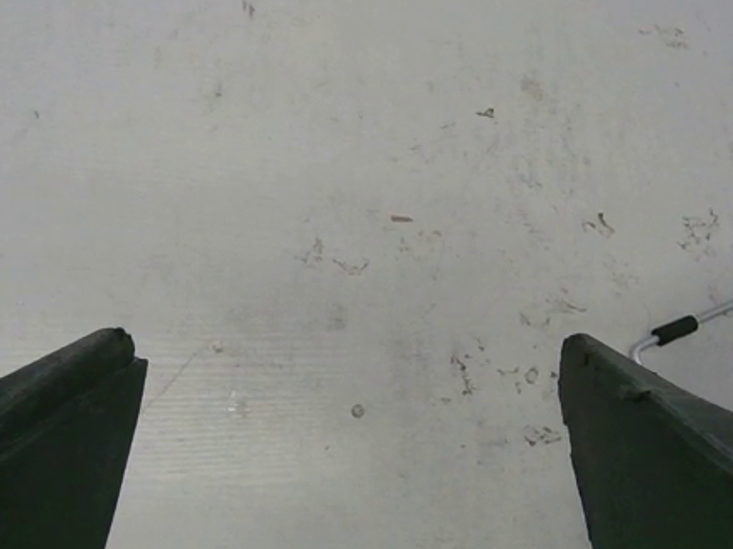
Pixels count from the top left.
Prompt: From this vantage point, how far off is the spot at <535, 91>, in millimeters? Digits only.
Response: 458

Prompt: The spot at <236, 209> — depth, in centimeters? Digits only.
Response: 39.1

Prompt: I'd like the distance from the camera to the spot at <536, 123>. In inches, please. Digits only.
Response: 17.8

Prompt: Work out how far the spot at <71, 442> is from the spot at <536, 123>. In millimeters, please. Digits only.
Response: 387

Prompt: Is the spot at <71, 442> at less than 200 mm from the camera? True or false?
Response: True

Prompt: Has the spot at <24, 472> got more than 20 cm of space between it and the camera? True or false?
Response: False

